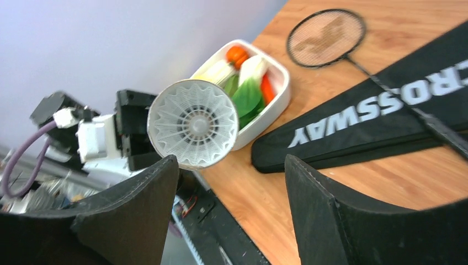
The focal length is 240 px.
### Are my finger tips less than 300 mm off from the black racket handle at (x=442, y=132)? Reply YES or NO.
NO

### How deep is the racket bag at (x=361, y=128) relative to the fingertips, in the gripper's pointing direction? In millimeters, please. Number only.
225

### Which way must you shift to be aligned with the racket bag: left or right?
right

